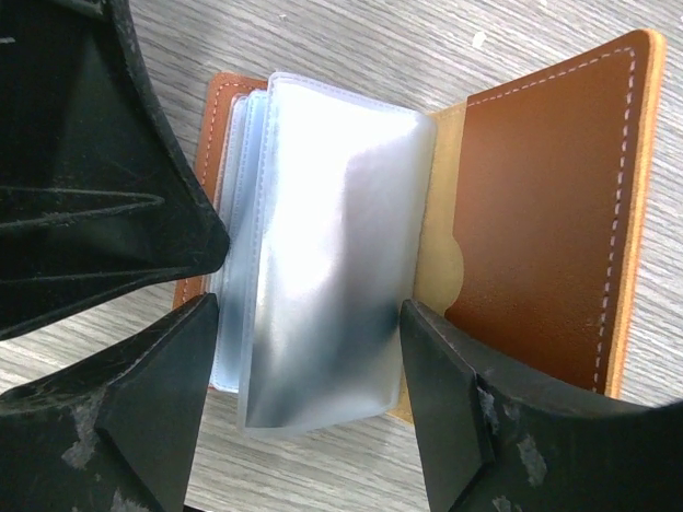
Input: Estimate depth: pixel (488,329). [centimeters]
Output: 12.3 centimeters
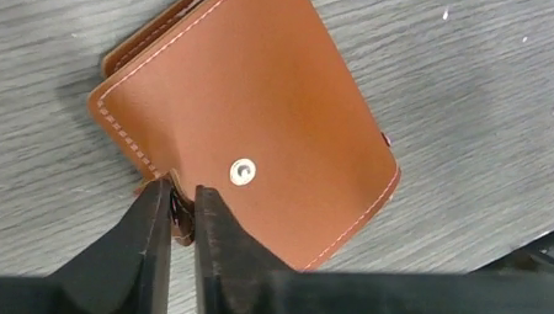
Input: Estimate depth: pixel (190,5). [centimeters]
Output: 16.5 centimeters
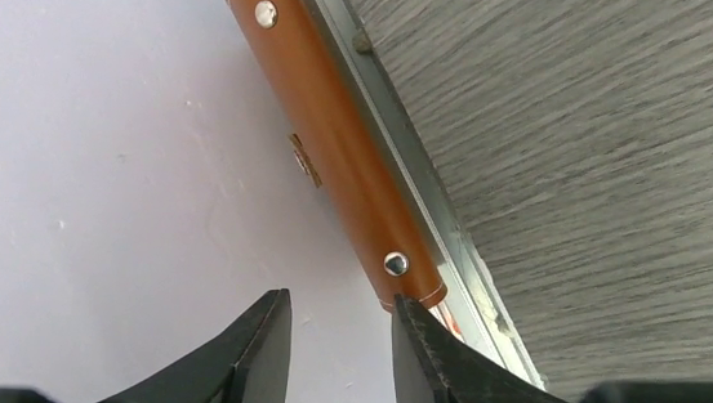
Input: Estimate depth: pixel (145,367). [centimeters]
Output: 15.2 centimeters
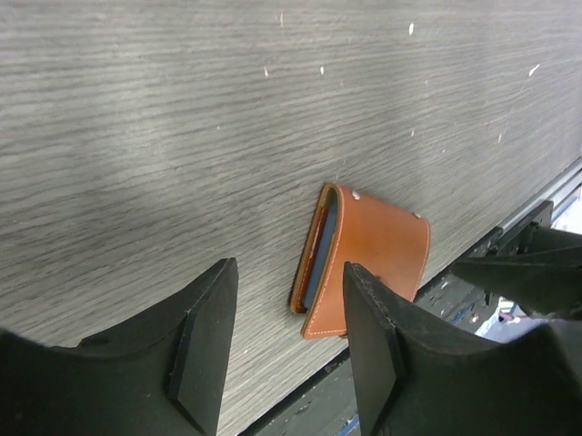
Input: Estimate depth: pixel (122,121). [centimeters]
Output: 12.9 centimeters
